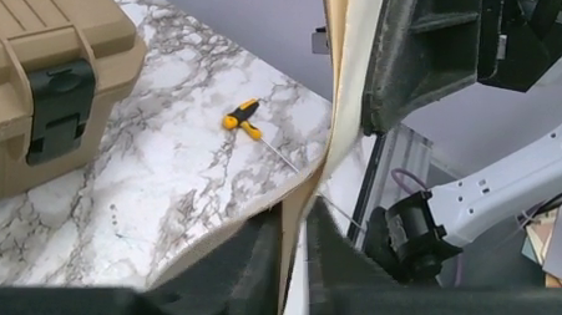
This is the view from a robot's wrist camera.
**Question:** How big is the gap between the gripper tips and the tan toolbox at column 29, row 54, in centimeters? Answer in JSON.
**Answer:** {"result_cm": 31.2}

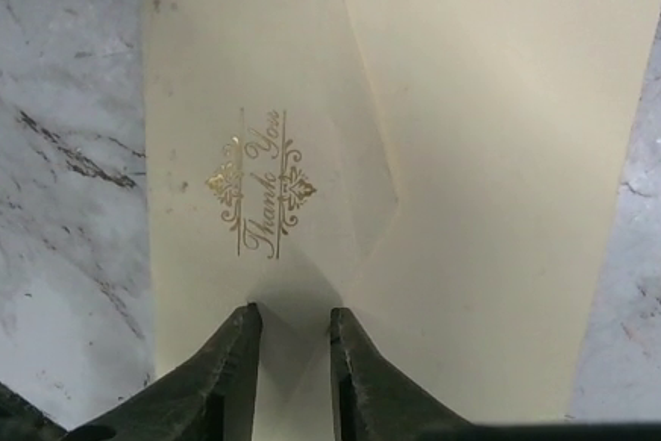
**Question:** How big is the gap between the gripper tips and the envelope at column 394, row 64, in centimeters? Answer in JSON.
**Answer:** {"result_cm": 6.6}

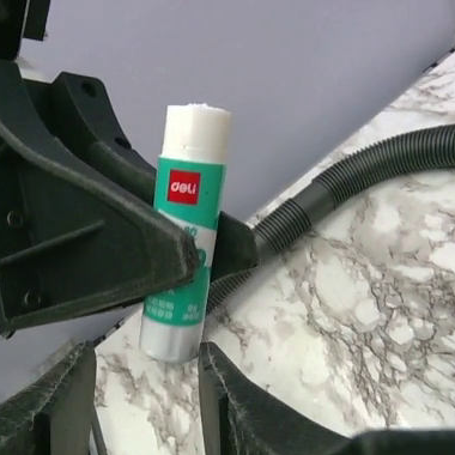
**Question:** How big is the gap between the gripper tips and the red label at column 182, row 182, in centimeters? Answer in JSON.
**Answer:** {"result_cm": 5.5}

